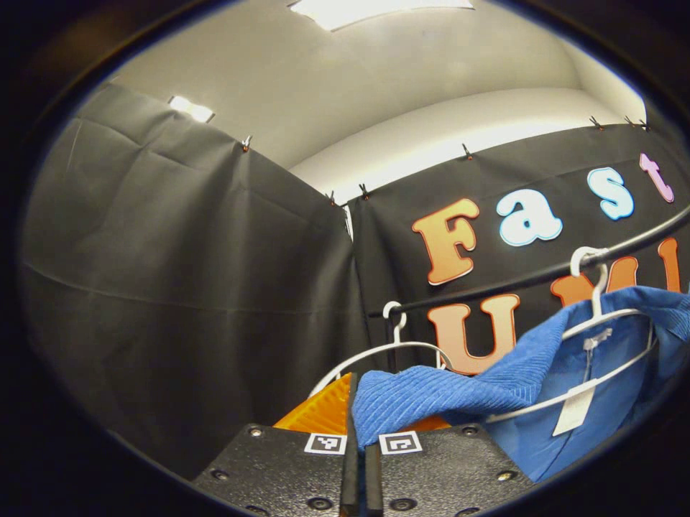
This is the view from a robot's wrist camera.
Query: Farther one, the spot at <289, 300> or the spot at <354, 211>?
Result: spot at <354, 211>
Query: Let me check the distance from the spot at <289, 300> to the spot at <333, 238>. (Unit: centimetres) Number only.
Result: 42.2
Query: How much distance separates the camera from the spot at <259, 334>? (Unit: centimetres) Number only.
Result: 52.1
